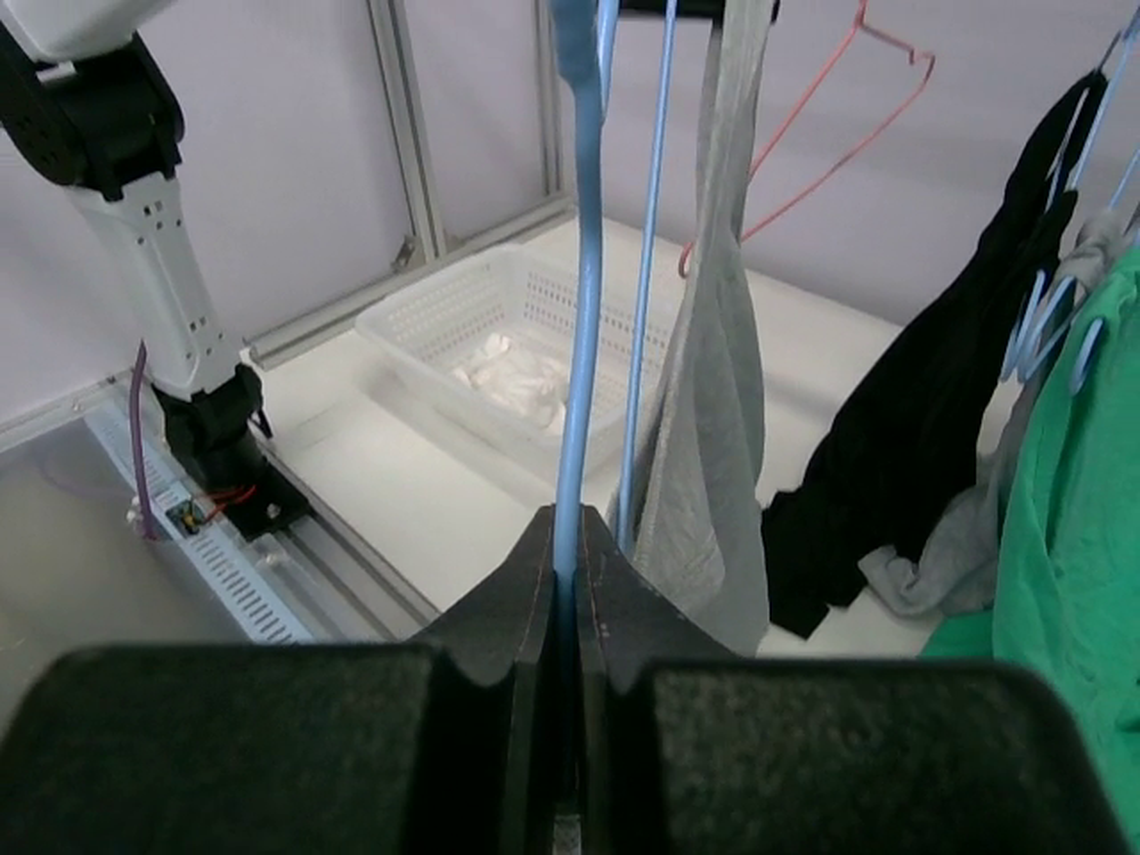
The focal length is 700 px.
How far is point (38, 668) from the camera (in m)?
0.579
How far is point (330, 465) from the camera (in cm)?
75.9
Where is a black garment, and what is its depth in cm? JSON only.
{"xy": [896, 455], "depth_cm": 65.5}
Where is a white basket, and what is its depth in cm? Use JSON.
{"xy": [508, 293], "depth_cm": 93.1}
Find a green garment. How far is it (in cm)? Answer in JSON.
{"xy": [1046, 547], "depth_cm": 40.3}
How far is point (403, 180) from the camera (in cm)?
95.4
